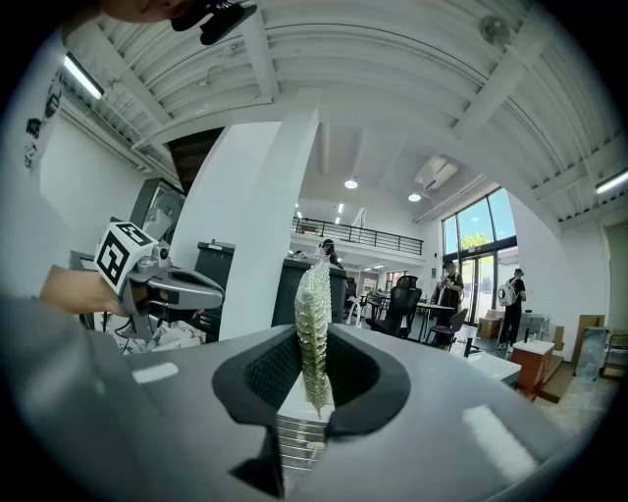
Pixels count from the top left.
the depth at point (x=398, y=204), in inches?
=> roughly 243 in
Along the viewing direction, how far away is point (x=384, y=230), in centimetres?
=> roughly 603 cm
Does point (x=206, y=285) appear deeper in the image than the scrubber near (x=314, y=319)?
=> yes
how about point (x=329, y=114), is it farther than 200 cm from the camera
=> no
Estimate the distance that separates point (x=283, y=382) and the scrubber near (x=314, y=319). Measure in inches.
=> roughly 2 in
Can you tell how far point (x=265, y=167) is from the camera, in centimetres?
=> roughly 76 cm
